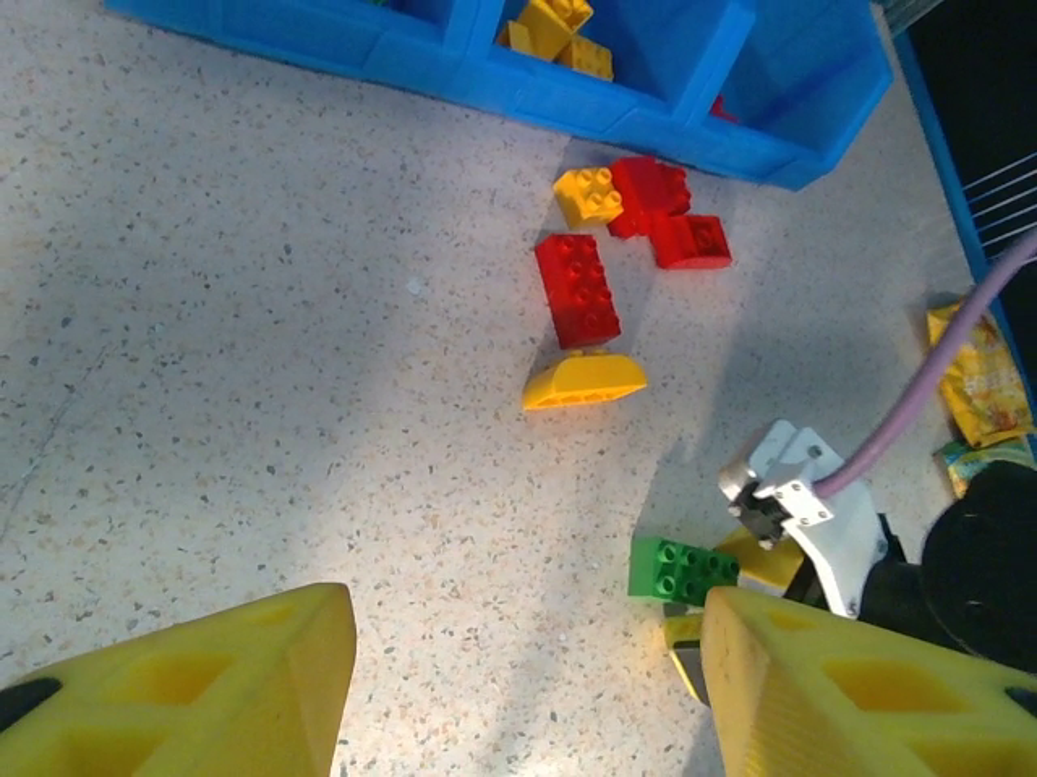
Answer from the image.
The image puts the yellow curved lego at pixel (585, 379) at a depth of 13 inches.
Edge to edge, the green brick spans 1 inch.
